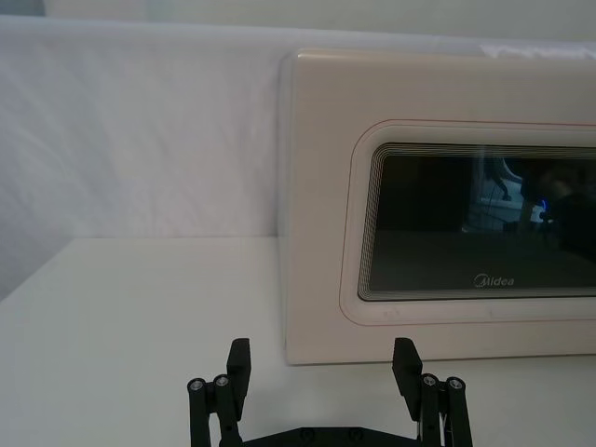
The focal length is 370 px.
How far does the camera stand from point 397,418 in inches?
11.07

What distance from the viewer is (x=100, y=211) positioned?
532 mm

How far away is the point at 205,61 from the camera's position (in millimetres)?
465

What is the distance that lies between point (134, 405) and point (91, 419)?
0.097 feet

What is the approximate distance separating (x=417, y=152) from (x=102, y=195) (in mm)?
455

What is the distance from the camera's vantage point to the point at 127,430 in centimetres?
26.6

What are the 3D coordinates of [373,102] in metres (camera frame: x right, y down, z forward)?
(0.044, -0.073, 0.224)

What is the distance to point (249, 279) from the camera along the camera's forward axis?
0.461m

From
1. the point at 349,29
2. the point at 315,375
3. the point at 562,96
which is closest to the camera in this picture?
the point at 562,96

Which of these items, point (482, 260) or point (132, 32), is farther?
point (132, 32)

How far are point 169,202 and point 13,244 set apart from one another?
0.236m

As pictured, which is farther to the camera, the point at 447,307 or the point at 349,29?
the point at 349,29

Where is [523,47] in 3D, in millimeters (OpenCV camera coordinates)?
(313, -249, 514)

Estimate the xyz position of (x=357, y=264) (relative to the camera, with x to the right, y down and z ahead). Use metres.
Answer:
(0.041, 0.030, 0.272)

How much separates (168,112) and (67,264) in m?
0.235

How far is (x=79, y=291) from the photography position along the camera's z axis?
41.8 cm

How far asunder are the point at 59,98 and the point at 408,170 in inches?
17.80

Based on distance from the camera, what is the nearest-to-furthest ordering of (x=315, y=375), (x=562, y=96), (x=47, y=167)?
(x=562, y=96) < (x=315, y=375) < (x=47, y=167)

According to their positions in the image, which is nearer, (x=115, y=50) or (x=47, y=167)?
(x=115, y=50)

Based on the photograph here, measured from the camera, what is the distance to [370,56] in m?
0.216

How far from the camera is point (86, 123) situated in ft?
1.572

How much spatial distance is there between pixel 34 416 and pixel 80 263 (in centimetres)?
24.0

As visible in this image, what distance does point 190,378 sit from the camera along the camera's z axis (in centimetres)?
31.4
